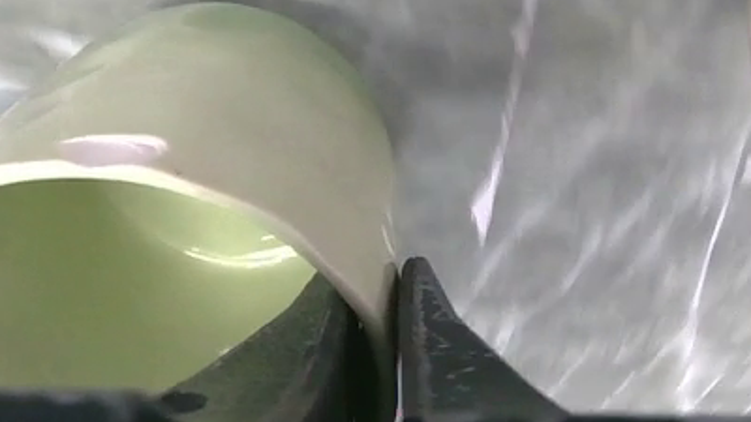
**If I flick the pale green ceramic mug at (x=113, y=233) sideways toward whichever left-or-right border of the image is closest, does it go right or left?**
left

**Panning which way, right or left, would carry the pale green ceramic mug at (x=113, y=233) out of view before it ever reaches the centre?**
right

